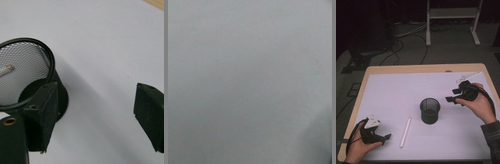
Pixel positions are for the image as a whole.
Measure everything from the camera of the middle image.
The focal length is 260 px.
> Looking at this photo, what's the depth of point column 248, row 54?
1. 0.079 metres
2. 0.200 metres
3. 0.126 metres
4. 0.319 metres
3
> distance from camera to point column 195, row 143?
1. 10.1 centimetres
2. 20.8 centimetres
1
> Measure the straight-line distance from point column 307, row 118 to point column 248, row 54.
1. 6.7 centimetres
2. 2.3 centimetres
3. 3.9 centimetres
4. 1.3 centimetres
3
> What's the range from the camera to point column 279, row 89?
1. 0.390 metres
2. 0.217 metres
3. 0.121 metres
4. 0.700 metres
3
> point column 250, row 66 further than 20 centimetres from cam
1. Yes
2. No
2
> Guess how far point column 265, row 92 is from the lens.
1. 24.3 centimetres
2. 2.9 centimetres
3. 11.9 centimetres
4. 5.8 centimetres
3
